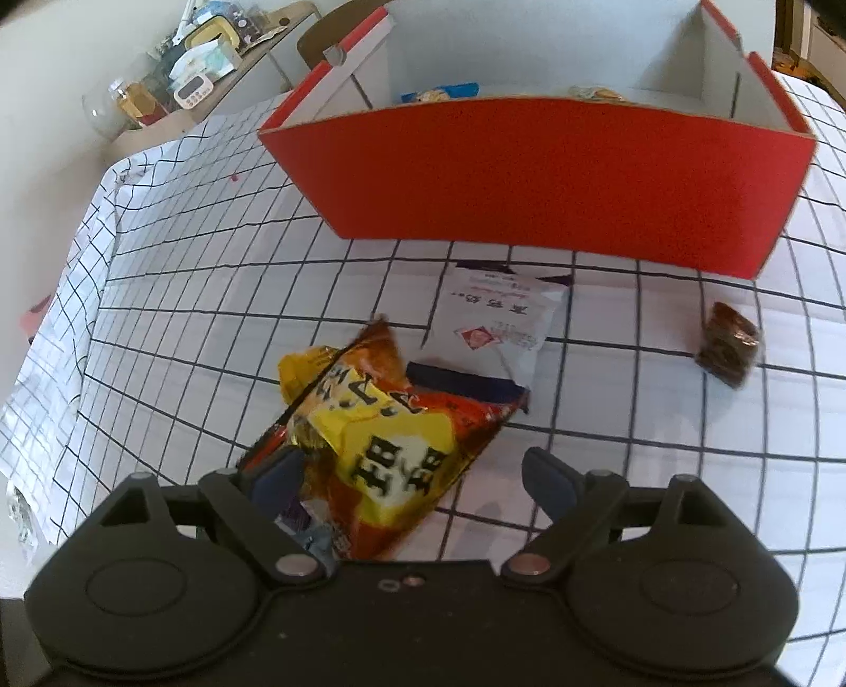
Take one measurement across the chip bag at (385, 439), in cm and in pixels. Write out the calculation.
True size ≈ 6.5 cm
Endpoints: (316, 380), (446, 491)
Size in the image = √((446 - 316)² + (491 - 380)²) = 171 px
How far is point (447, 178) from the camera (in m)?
0.182
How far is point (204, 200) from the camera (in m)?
0.409
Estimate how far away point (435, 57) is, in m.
0.285
